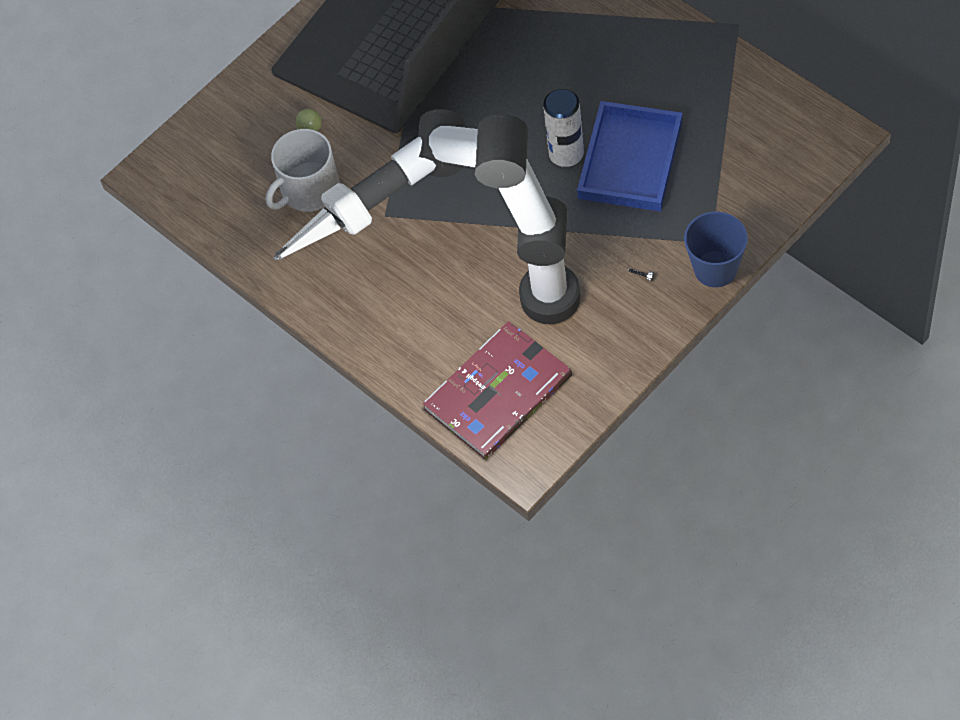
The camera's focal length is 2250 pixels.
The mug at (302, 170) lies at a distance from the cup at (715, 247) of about 0.6m.
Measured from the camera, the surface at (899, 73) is 3.6m away.
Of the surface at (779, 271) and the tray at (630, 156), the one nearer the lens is the tray at (630, 156).
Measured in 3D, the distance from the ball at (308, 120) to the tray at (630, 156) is 0.5m.
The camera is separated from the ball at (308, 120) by 3.4m.
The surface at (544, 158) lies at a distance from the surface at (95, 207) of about 1.4m.
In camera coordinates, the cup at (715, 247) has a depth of 3.3m.
